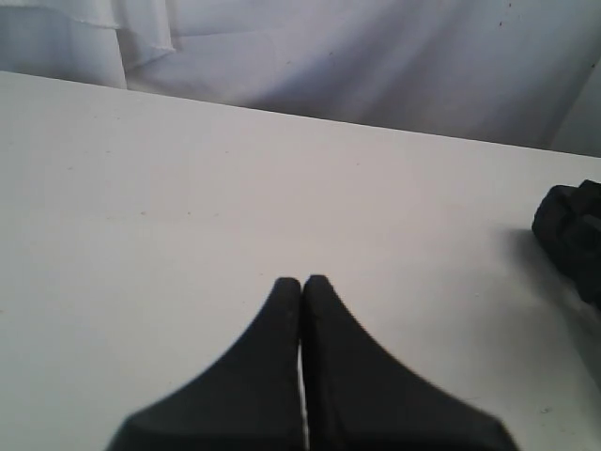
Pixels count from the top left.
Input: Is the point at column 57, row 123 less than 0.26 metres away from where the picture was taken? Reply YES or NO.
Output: NO.
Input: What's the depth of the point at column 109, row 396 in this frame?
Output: 0.288 metres from the camera.
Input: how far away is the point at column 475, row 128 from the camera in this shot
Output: 0.885 metres.
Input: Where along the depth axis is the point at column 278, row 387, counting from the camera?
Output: Estimated at 0.066 metres.
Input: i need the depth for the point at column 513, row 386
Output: Looks like 0.328 metres.
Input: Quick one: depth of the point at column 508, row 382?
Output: I'd estimate 0.330 metres.
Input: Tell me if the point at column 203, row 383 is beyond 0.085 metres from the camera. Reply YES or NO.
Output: NO.
